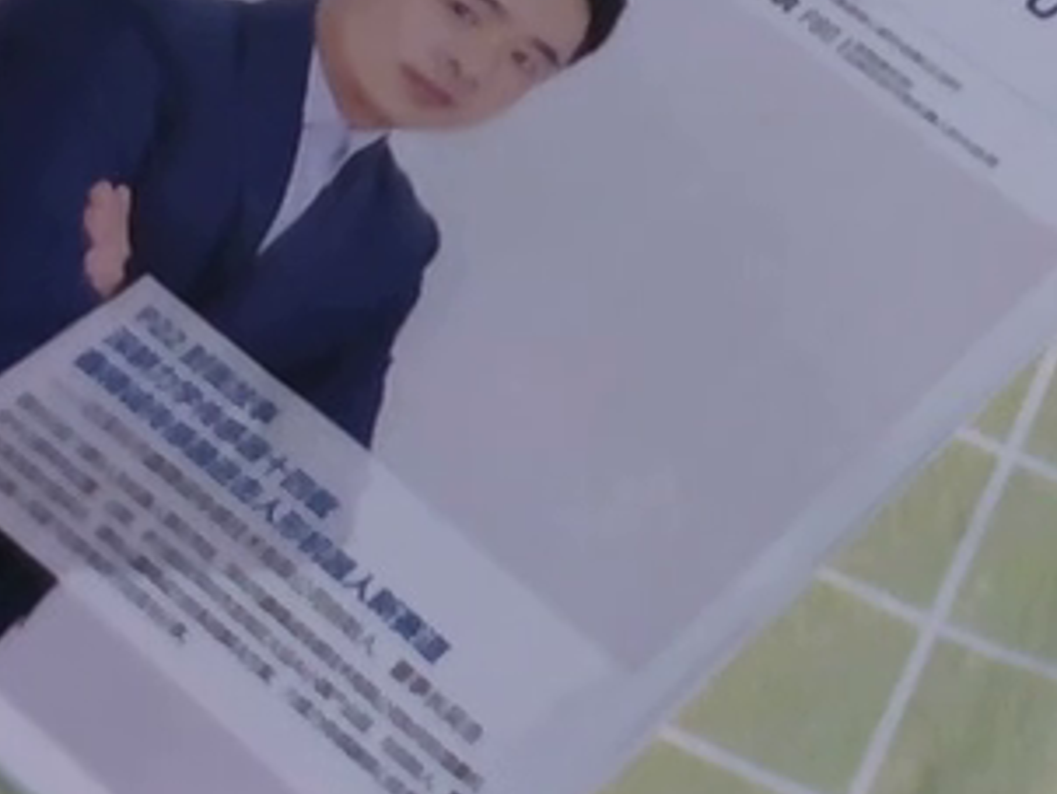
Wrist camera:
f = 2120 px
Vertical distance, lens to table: 0.298 meters
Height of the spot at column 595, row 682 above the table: 0.000 meters
